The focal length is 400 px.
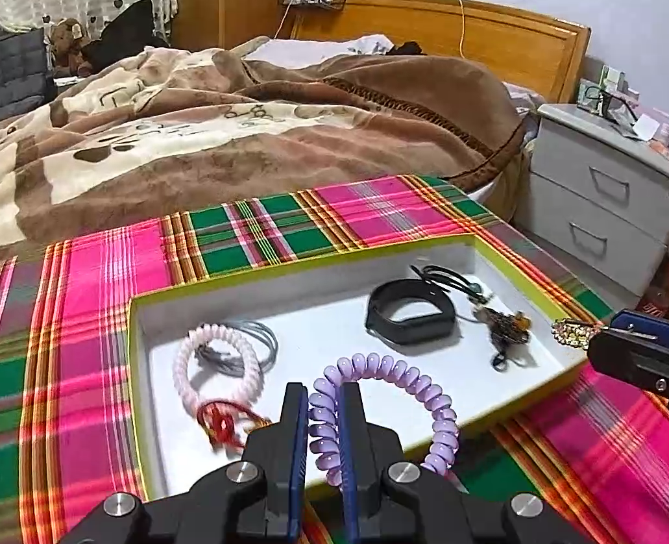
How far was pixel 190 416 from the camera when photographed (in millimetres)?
208

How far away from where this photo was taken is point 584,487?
0.585 ft

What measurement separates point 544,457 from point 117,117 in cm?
110.7

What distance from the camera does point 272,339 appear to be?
0.853 ft

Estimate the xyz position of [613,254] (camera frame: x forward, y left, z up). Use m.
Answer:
(0.761, -0.647, 0.047)

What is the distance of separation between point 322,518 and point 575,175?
89.4cm

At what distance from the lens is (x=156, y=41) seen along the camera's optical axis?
79.48 inches

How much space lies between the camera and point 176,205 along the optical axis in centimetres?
54.2

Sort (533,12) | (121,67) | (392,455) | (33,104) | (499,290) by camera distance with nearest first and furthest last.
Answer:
1. (392,455)
2. (499,290)
3. (533,12)
4. (121,67)
5. (33,104)

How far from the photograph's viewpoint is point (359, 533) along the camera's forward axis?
66 millimetres

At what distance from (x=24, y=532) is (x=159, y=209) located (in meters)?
0.47

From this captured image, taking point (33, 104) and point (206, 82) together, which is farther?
point (33, 104)

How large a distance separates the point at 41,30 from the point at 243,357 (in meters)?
2.50

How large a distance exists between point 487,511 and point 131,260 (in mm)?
340

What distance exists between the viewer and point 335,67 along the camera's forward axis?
106.5 cm

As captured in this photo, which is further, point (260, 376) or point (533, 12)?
point (533, 12)

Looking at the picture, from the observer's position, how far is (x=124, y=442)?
0.19 metres

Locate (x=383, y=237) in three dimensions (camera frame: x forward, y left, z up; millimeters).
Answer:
(383, -48, 33)

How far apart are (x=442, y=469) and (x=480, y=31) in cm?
146.7

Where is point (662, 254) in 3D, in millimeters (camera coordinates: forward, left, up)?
(664, -728, 50)

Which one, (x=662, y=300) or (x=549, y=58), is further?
(x=549, y=58)

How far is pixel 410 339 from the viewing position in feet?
0.85

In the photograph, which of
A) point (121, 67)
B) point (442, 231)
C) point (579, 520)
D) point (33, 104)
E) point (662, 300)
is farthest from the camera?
point (33, 104)
